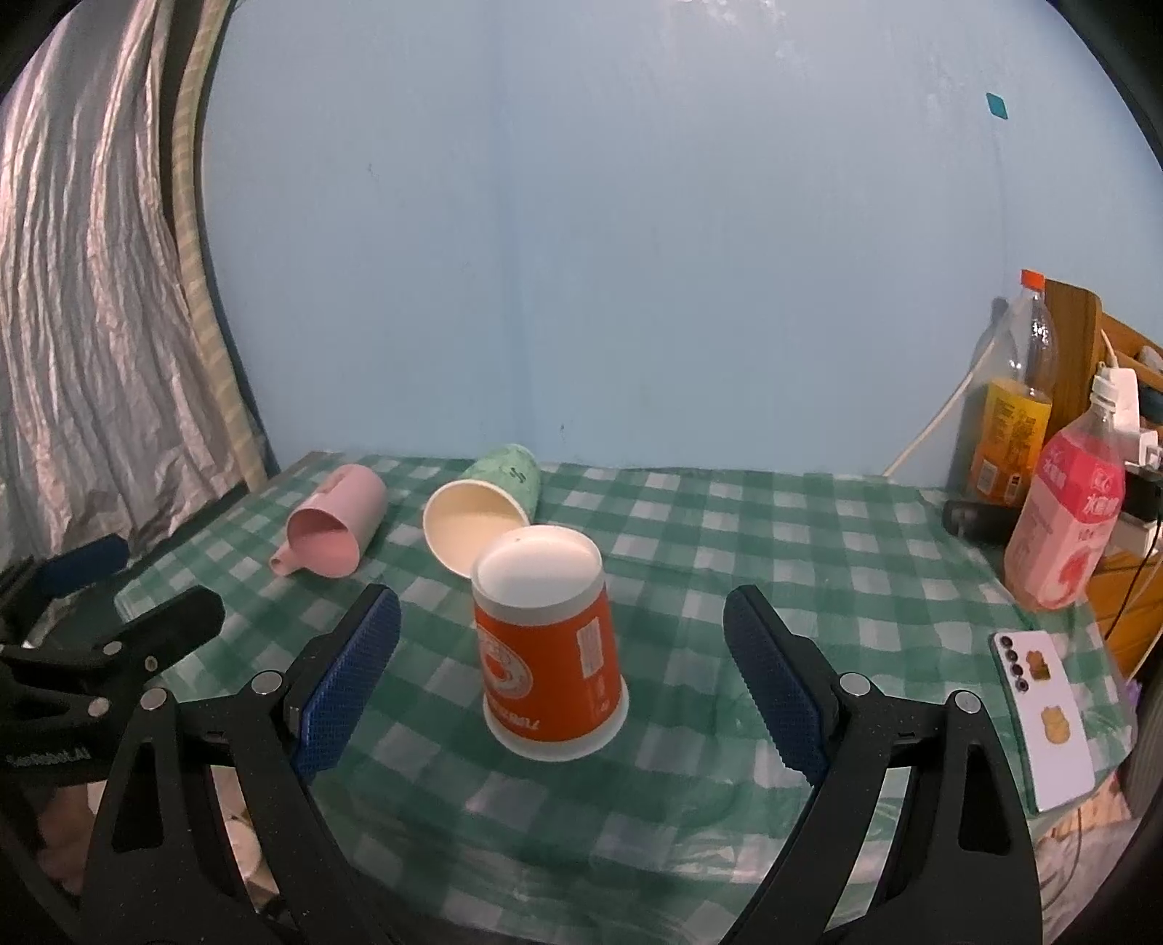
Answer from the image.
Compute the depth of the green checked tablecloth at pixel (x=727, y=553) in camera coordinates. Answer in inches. about 14.0 inches
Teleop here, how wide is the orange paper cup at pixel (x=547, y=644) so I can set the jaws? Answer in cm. about 6.3 centimetres
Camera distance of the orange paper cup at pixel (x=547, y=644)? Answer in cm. about 17.7 centimetres
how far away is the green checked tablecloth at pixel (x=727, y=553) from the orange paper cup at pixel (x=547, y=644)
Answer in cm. about 22.9 centimetres
